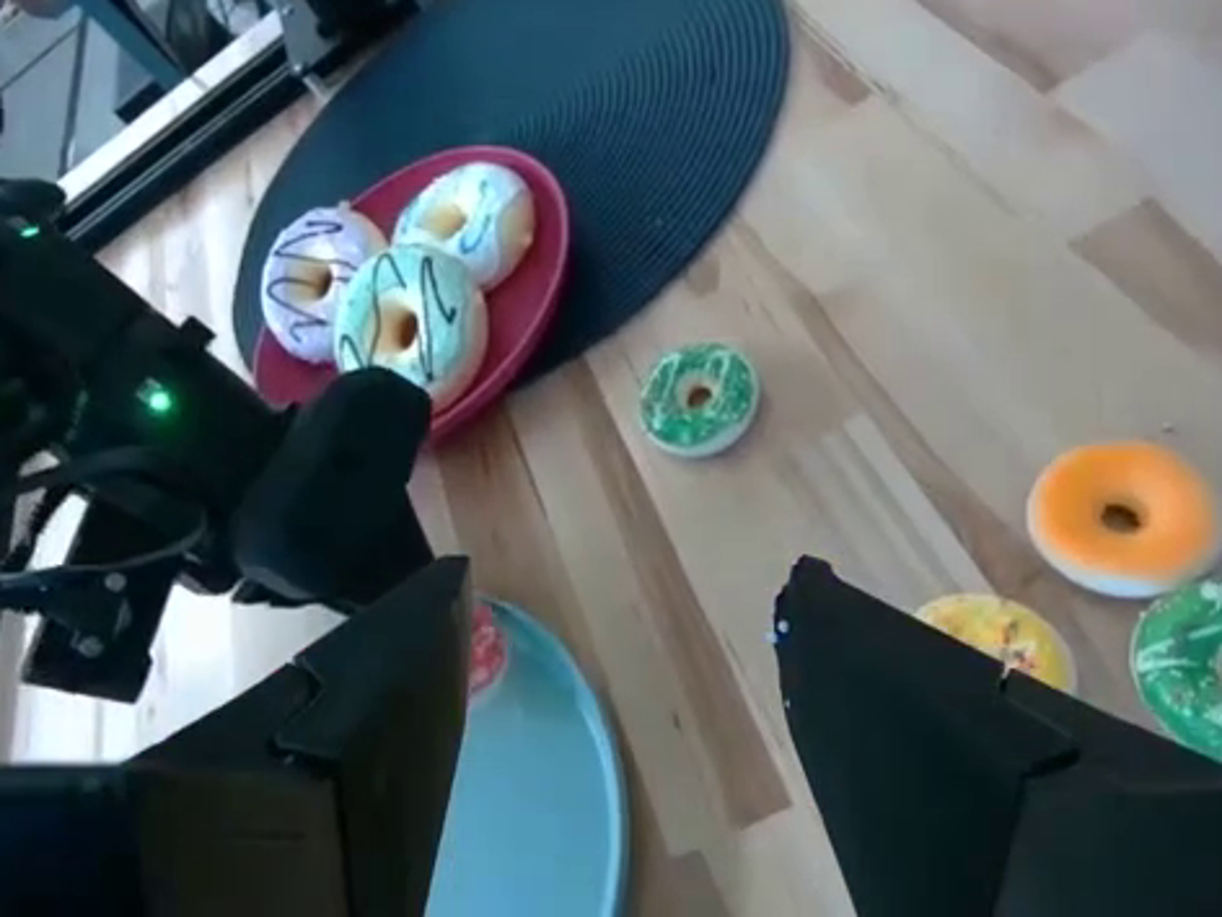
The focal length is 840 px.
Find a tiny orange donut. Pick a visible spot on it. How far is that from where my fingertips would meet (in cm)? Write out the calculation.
Where the fingertips would meet: at (637, 605), depth: about 11.0 cm
Tiny orange donut: at (1127, 524), depth: about 24.7 cm
Ahead = object depth - fingertip depth = 24.7 - 11.0 = 13.7 cm
Right of the fingertips: about 15.8 cm
Down from the fingertips: about 0.1 cm
Distance = sqrt(ahead^2 + right^2 + down^2) = sqrt(13.7^2 + 15.8^2 + 0.1^2) = 20.9 cm
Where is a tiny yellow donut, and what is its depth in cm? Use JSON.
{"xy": [982, 620], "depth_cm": 24.8}
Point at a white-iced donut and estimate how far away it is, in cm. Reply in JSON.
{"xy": [469, 216], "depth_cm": 43.6}
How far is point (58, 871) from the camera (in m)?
0.036
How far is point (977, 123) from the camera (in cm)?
35.4
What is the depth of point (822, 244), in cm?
36.3
